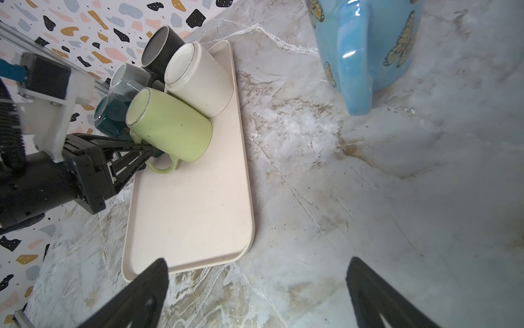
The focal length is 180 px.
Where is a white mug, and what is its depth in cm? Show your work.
Location: (199, 82)
Edge pixels: (185, 102), (213, 58)
Span in the image = √((213 − 185)² + (102 − 58)²) = 52 px
Physical span ≈ 7.6 cm
Depth = focal length × physical span ÷ span in the image = 180 × 7.6 ÷ 52 = 26.3 cm
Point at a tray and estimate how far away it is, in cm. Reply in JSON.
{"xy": [191, 220], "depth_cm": 27.9}
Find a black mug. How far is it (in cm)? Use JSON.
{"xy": [164, 43], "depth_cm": 29.4}
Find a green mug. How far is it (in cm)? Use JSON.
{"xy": [162, 121], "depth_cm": 25.7}
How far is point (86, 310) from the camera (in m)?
0.35
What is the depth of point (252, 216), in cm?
22.1
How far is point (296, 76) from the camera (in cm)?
26.3
